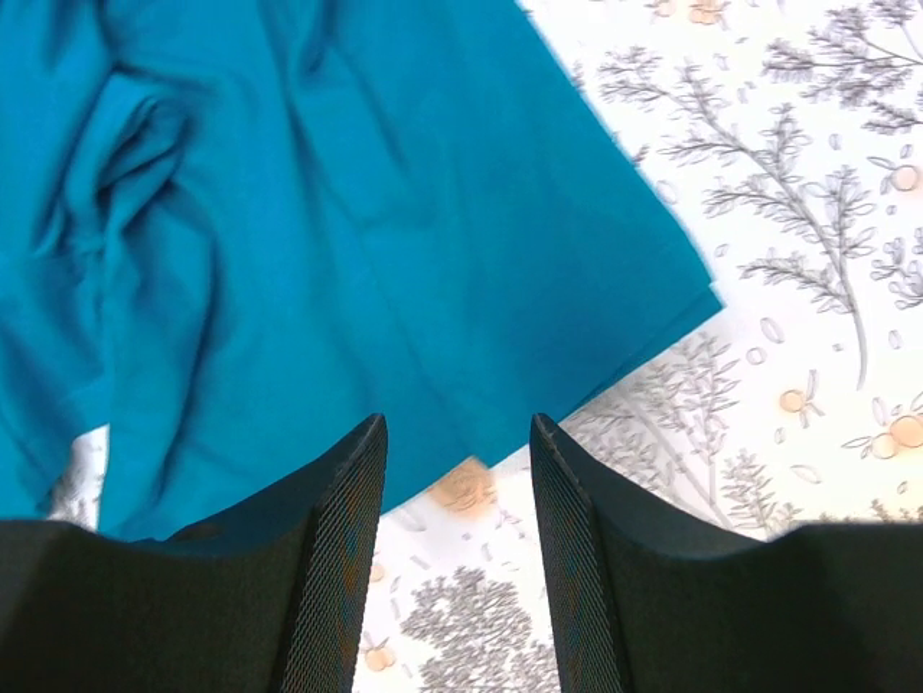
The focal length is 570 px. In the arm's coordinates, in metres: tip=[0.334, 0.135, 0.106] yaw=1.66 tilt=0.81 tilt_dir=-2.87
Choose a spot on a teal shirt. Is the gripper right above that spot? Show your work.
Teal shirt: pixel (296, 217)
Spot straight below the gripper: (500, 382)
Error right in the picture ≈ -0.090 m
Error up in the picture ≈ 0.071 m
Picture right, in the arm's axes = (cos(yaw), sin(yaw)) = (cos(1.66), sin(1.66)) = (-0.089, 0.996)
Picture up, in the arm's axes = (-sin(yaw), cos(yaw)) = (-0.996, -0.089)
Move = error right · picture right + error up · picture up = -0.090 · (-0.089, 0.996) + 0.071 · (-0.996, -0.089) = (-0.063, -0.096) m
Target = tip + move = (0.334, 0.135) + (-0.063, -0.096) = (0.271, 0.039) m
Distance to move = √((-0.063)² + (-0.096)²) = 0.115 m
Lined up (within 0.02 m)? 0.115 ≥ 0.02, so no
